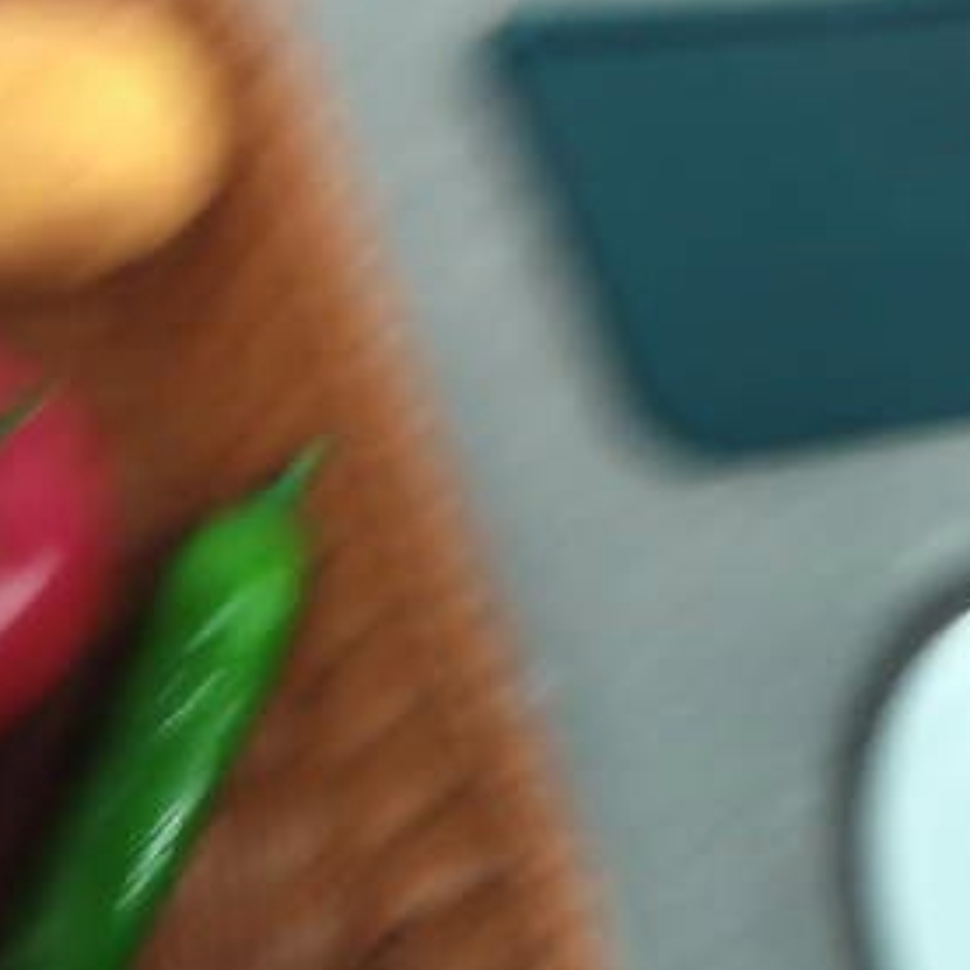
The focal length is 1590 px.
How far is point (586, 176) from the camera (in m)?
0.471
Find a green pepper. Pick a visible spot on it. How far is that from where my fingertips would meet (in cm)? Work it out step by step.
Where the fingertips would meet: at (528, 762), depth: about 12.3 cm
Green pepper: at (229, 597), depth: about 33.6 cm
Forward = object depth - fingertip depth = 33.6 - 12.3 = 21.3 cm
Right of the fingertips: about -6.2 cm
Down from the fingertips: about 1.6 cm
Distance = sqrt(forward^2 + right^2 + down^2) = sqrt(21.3^2 + (-6.2)^2 + 1.6^2) = 22.2 cm
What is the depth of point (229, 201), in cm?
39.0
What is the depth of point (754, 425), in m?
0.438
